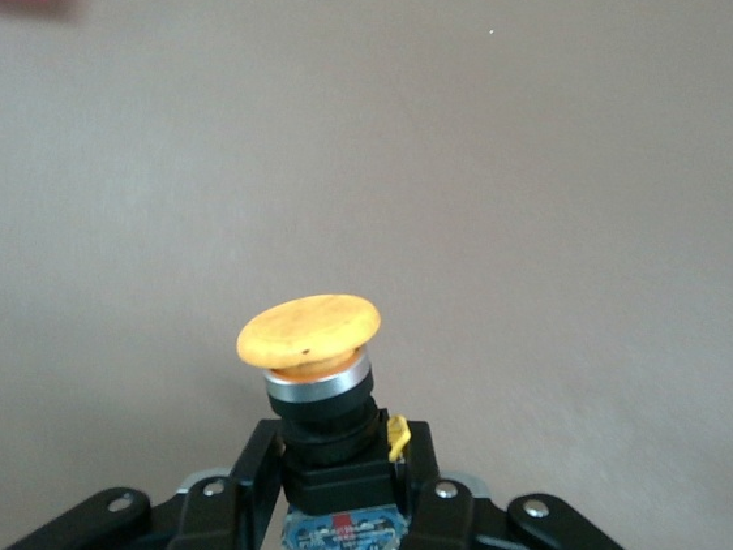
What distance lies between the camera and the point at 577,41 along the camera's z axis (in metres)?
0.332

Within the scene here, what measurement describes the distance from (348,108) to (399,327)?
5.75 inches

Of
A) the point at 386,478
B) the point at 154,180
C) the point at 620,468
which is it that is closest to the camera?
the point at 386,478

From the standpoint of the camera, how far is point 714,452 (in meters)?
0.252

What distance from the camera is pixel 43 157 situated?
32.7 cm

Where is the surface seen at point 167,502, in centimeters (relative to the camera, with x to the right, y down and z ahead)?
(-4.6, 5.3, 11.8)

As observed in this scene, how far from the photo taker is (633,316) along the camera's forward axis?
275 mm

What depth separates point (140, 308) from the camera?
0.956 ft

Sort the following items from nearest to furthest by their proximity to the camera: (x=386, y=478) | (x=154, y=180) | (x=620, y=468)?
(x=386, y=478), (x=620, y=468), (x=154, y=180)

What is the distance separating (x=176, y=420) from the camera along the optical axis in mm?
271

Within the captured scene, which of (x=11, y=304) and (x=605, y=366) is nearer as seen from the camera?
(x=605, y=366)

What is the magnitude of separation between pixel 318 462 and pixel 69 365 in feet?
0.712

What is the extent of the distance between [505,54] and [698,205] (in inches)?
6.01

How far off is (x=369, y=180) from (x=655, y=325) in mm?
182

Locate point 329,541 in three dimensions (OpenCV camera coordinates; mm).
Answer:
(-10, 72, 135)

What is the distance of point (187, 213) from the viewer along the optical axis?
308mm

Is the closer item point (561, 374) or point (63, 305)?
point (561, 374)

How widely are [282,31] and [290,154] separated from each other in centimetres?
9.7

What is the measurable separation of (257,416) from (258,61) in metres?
0.230

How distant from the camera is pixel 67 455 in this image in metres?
0.269

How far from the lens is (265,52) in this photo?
34.2cm

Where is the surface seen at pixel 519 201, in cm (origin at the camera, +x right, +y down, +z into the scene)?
(9.1, -4.4, 29.9)

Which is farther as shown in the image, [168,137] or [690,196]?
[168,137]
